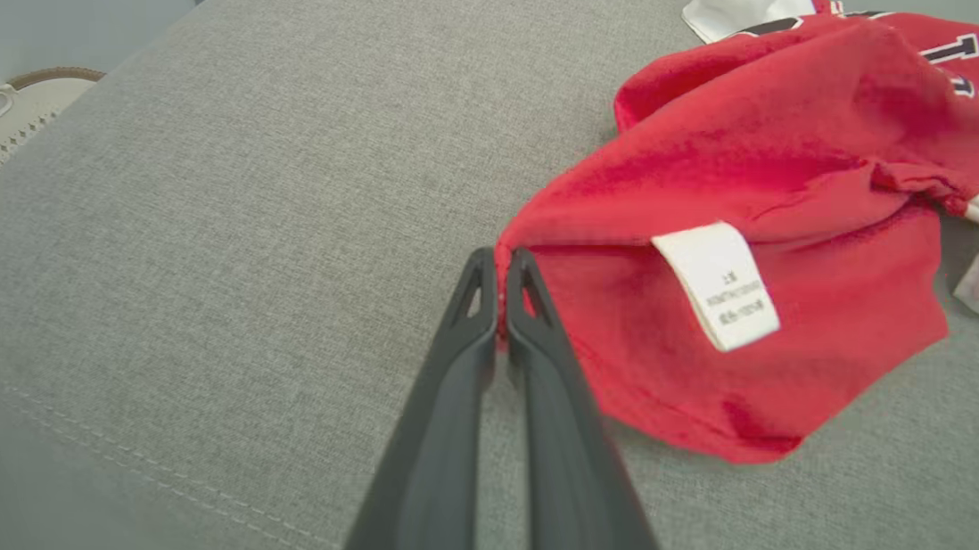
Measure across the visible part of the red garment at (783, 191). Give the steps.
True span ≈ 16.6 cm
Opposite edges: (680, 53), (908, 357)
Apparent span = √((908 - 680)² + (357 - 53)²) = 380 px
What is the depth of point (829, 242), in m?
0.191
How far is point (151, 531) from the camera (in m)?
0.155
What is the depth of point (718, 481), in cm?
16.6
